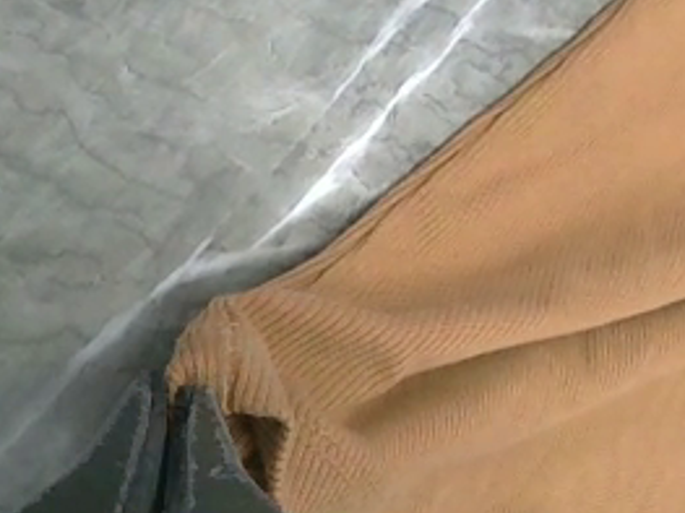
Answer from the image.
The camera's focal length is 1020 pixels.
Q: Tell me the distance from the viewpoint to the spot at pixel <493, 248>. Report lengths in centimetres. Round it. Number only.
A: 22
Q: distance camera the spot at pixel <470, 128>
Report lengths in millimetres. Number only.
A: 217
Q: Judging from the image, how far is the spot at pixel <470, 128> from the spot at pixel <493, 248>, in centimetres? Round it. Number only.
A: 3
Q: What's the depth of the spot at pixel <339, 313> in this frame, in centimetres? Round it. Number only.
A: 20
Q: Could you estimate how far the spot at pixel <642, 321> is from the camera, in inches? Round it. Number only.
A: 10
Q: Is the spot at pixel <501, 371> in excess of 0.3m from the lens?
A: nope
